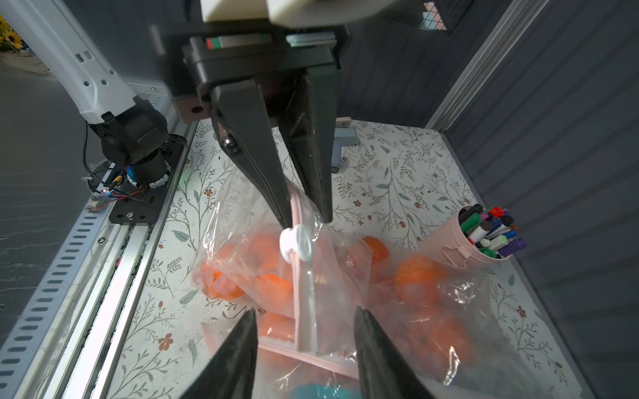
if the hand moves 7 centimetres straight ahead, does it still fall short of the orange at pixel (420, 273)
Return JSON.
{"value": true}
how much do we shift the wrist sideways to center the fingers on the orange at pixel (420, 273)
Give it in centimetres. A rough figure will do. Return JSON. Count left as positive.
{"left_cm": -15}
